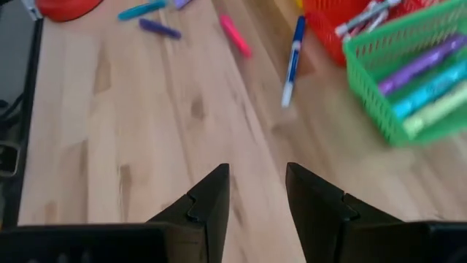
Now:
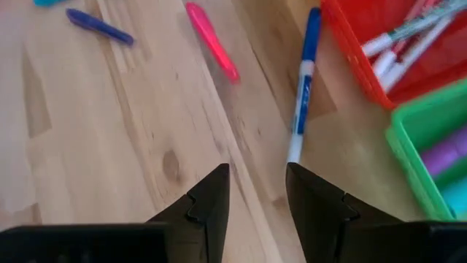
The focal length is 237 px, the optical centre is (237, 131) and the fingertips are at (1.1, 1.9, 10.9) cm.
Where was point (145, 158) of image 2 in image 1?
[178, 105]
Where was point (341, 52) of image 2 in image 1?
[319, 40]
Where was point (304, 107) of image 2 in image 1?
[294, 67]
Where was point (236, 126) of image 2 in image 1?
[247, 82]
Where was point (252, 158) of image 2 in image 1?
[257, 101]
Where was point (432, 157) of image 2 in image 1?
[381, 85]
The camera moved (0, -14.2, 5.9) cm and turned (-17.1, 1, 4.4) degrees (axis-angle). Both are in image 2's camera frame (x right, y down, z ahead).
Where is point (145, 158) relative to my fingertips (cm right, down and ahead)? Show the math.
Match in image 1: (178, 105)
Lens distortion: small
Without the rotation = (178, 105) rotated by (17.1, -1, -4.4) degrees = (164, 34)
Shift in y = 34 − 158 = -124 px
Pixels from centre = 34 − 131 = -97 px
Depth = (focal length × move down − pixels from centre × move ahead) ÷ shift = (237 × (-14.2) − (-97) × 5.9) ÷ (-124) = (-3365.4 − (-572.3)) ÷ (-124) = -2793.1 ÷ (-124) = 22.5 cm
Right of the camera = (x − centre x) × depth ÷ focal length = (145 − 237) × 22.5 ÷ 237 = -8.7 cm
Down from the camera = (y − centre y) × depth ÷ focal length = (158 − 131) × 22.5 ÷ 237 = 2.6 cm
Offset = (right, down, depth) − fingertips = (-8.7, 2.6, 22.5) − (1.1, 1.9, 10.9) = (-9.8, 0.7, 11.6) cm
Between the fingers? no
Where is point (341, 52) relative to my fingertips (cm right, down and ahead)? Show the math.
Match in image 1: (319, 40)
Lens distortion: small
Without the rotation = (319, 40) rotated by (17.1, -1, -4.4) degrees = (318, -61)
Shift in y = -61 − 52 = -113 px
Pixels from centre = -61 − 131 = -192 px
Depth = (focal length × move down − pixels from centre × move ahead) ÷ shift = (237 × (-14.2) − (-192) × 5.9) ÷ (-113) = (-3365.4 − (-1132.8)) ÷ (-113) = -2232.6 ÷ (-113) = 19.8 cm
Right of the camera = (x − centre x) × depth ÷ focal length = (341 − 237) × 19.8 ÷ 237 = 8.7 cm
Down from the camera = (y − centre y) × depth ÷ focal length = (52 − 131) × 19.8 ÷ 237 = -6.6 cm
Offset = (right, down, depth) − fingertips = (8.7, -6.6, 19.8) − (1.1, 1.9, 10.9) = (7.6, -8.5, 8.9) cm
Between the fingers? no
